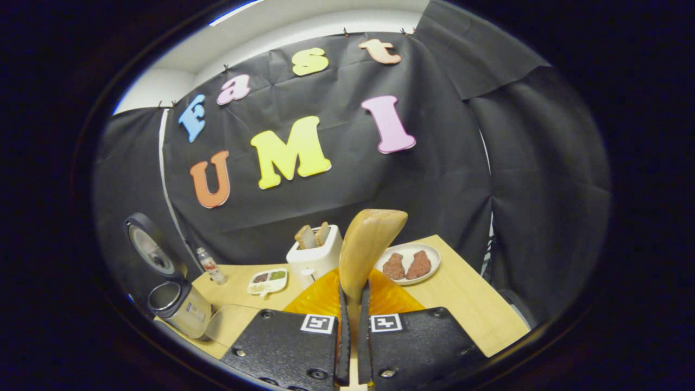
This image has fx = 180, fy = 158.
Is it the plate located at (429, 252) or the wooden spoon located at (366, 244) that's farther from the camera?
plate
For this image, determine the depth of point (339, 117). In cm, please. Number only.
69.4
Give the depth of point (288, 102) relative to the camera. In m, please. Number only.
0.679
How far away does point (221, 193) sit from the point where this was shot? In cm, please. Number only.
72.8
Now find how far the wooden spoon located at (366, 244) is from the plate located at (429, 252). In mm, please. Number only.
477
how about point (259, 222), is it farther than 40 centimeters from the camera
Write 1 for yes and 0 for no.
1
